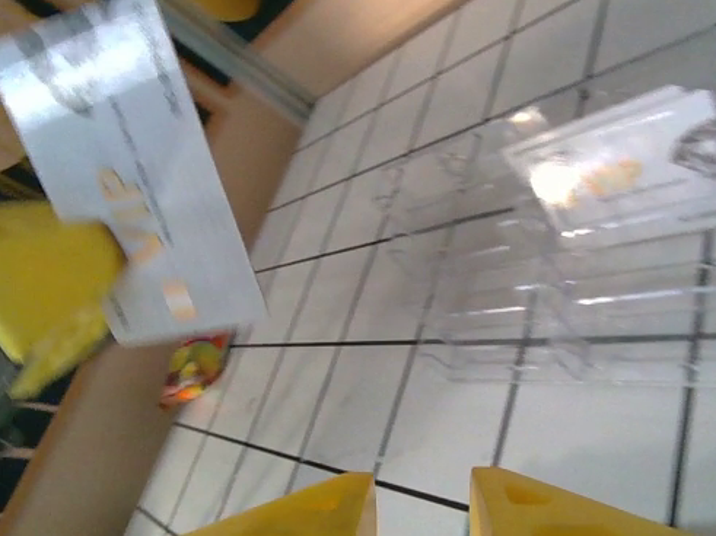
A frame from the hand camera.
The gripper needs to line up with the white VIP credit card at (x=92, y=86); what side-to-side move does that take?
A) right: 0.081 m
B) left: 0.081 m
B
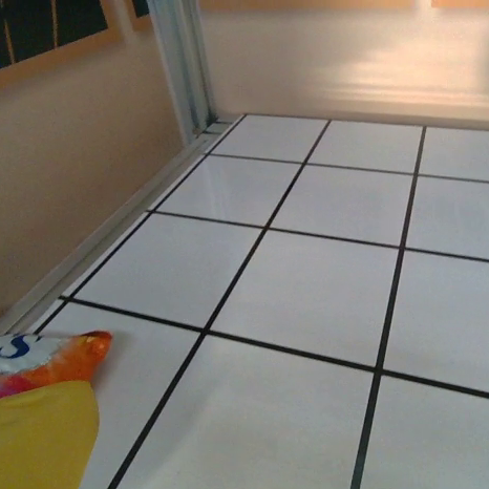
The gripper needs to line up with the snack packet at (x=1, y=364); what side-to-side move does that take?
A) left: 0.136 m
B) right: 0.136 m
A
